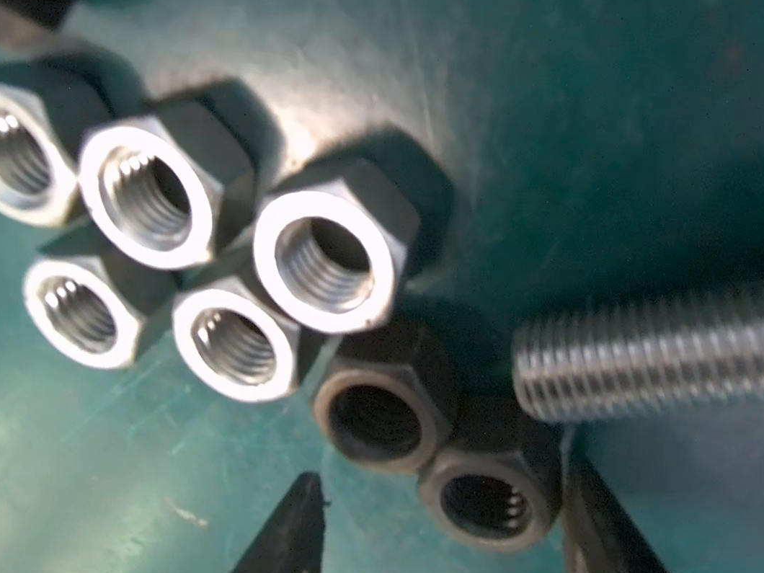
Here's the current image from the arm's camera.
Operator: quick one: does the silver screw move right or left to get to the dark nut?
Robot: Left
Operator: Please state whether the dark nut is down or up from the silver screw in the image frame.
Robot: Down
